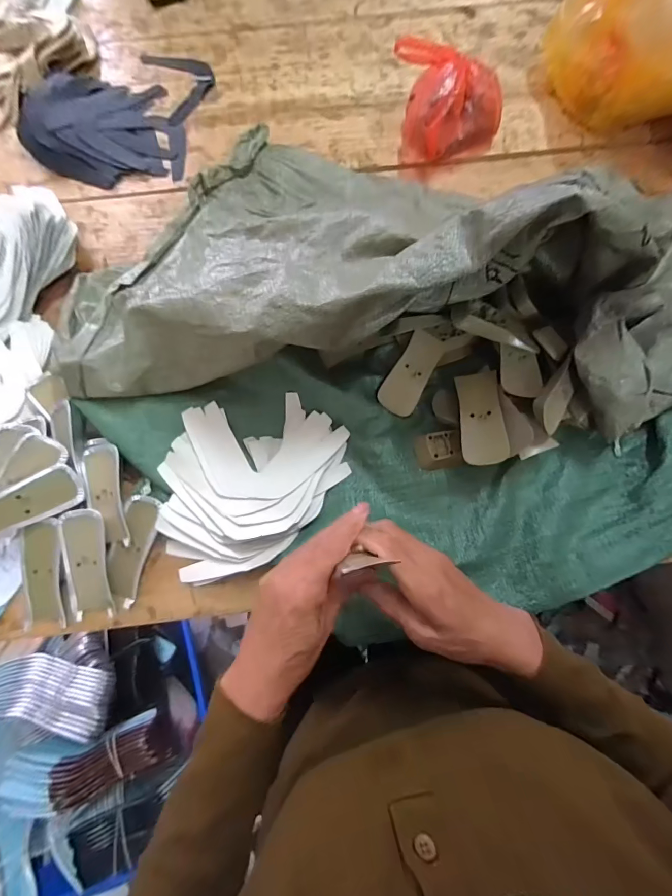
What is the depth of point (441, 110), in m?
0.530
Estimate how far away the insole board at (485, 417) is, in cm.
43.4
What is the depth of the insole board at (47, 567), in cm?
42.3
